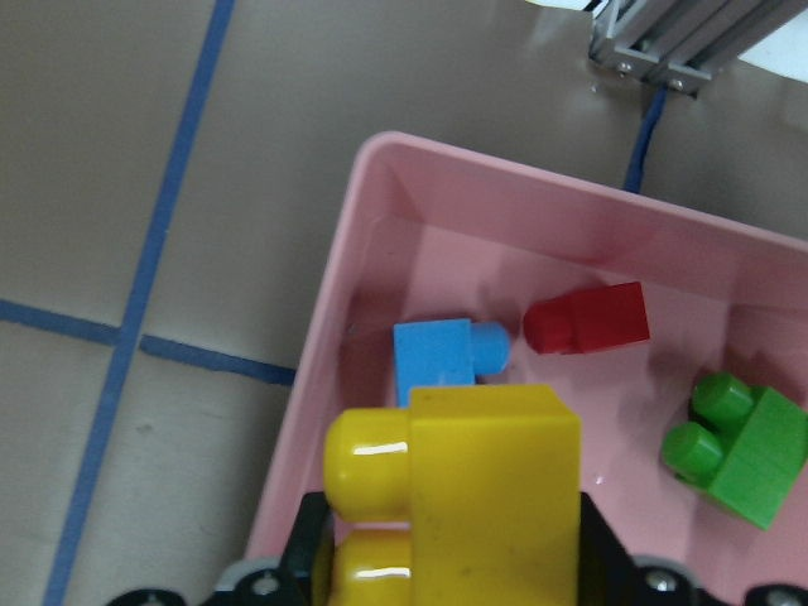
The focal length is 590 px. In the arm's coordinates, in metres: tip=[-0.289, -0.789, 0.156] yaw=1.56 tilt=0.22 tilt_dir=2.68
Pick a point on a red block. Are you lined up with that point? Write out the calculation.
Red block: pixel (596, 318)
Where the gripper would land: (452, 515)
Error right in the image: about 0.095 m
Error up in the image: about 0.060 m
Image right, in the arm's axes = (cos(yaw), sin(yaw)) = (cos(1.56), sin(1.56)) = (0.011, 1.000)
Image up, in the arm's axes = (-sin(yaw), cos(yaw)) = (-1.000, 0.011)
Move = error right * image right + error up * image up = 0.095 * (0.011, 1.000) + 0.060 * (-1.000, 0.011) = (-0.059, 0.096) m
Target = tip + move = (-0.289, -0.789) + (-0.059, 0.096) = (-0.348, -0.693) m
Distance to move = sqrt((-0.059)^2 + 0.096^2) = 0.113 m
Lined up (within 0.02 m)? 0.113 >= 0.02, so no
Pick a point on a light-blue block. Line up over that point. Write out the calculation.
Light-blue block: pixel (442, 352)
Where the gripper would land: (452, 515)
Error right in the image: about 0.016 m
Error up in the image: about 0.045 m
Image right, in the arm's axes = (cos(yaw), sin(yaw)) = (cos(1.56), sin(1.56)) = (0.011, 1.000)
Image up, in the arm's axes = (-sin(yaw), cos(yaw)) = (-1.000, 0.011)
Move = error right * image right + error up * image up = 0.016 * (0.011, 1.000) + 0.045 * (-1.000, 0.011) = (-0.045, 0.016) m
Target = tip + move = (-0.289, -0.789) + (-0.045, 0.016) = (-0.334, -0.773) m
Distance to move = sqrt((-0.045)^2 + 0.016^2) = 0.048 m
Already lined up (within 0.02 m)? 0.048 >= 0.02, so no
